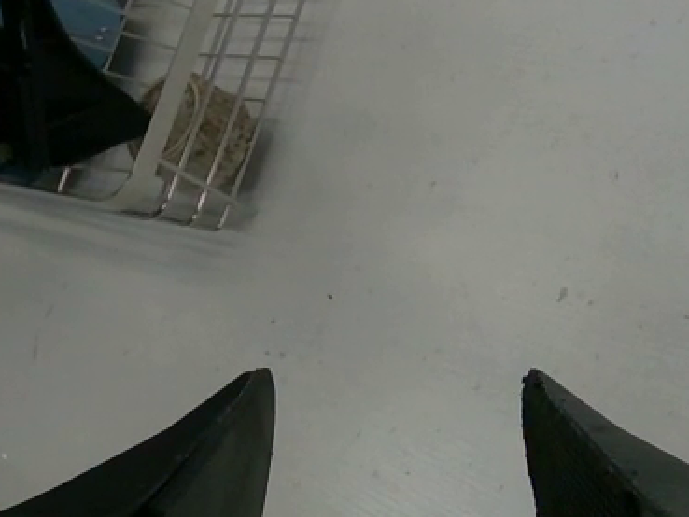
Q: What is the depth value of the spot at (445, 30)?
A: I'd say 17.3 inches.
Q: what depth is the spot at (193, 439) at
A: 4.0 inches or so.
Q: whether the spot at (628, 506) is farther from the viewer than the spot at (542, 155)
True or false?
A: false
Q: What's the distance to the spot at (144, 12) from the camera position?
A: About 23.8 inches.
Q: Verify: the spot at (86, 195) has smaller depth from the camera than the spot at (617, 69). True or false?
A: false
